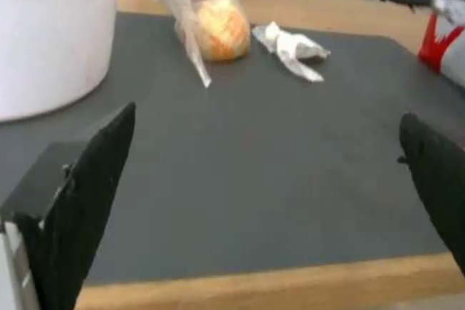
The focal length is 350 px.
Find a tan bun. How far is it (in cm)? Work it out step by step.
Position in the image: (222, 35)
Opposite edges: (198, 27), (248, 27)
Apparent span = 248 − 198 = 50 px
Physical span ≈ 6.0 cm
Depth = focal length × physical span ÷ apparent span = 350 × 6.0 ÷ 50 = 42.0 cm
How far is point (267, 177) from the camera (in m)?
0.261
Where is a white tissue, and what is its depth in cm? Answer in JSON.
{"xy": [290, 47], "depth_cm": 42.2}
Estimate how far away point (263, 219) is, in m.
0.226
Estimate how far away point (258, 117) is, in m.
0.325
